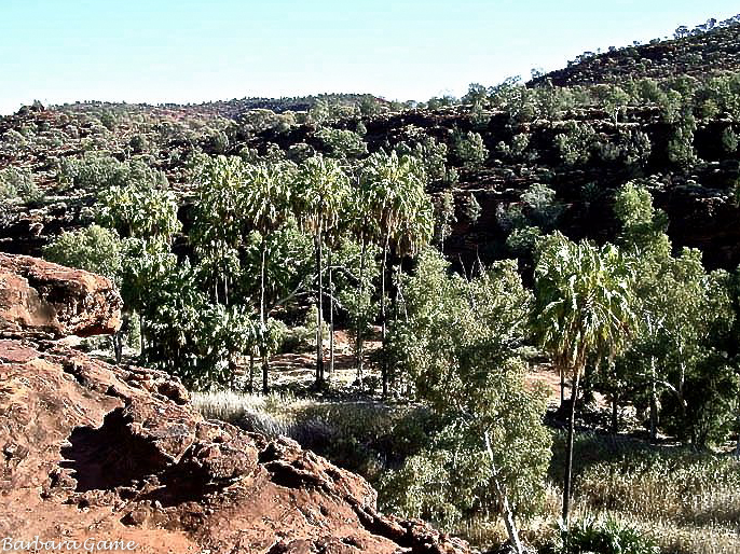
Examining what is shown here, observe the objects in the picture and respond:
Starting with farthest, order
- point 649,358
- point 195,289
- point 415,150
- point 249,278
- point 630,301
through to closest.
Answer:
1. point 415,150
2. point 249,278
3. point 195,289
4. point 649,358
5. point 630,301

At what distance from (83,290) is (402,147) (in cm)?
6801

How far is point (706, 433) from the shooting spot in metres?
22.1

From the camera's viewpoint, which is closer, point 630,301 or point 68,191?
point 630,301

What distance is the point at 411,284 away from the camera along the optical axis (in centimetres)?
2273

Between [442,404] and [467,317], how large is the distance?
2.21m

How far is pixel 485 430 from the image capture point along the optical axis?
52.0 feet

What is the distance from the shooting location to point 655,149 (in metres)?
63.1

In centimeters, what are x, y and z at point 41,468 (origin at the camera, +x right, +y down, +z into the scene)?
(-389, 227, 781)

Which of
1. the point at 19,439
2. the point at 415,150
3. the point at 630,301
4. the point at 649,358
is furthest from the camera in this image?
the point at 415,150

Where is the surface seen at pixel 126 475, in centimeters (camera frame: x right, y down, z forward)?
(-289, 237, 784)

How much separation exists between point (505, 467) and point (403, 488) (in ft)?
8.80

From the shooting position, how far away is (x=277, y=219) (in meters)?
30.0

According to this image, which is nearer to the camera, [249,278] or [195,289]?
[195,289]

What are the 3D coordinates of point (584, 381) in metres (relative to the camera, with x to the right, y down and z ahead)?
(7.71, 3.75, 23.68)

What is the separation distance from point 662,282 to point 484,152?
53275mm

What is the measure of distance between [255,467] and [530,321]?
364 inches

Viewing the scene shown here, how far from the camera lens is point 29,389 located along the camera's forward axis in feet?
28.3

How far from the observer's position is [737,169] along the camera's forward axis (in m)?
54.0

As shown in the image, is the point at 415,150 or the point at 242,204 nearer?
the point at 242,204

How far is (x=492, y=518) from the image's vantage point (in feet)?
56.1

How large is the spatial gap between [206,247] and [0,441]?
2629cm

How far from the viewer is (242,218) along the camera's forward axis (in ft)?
97.8
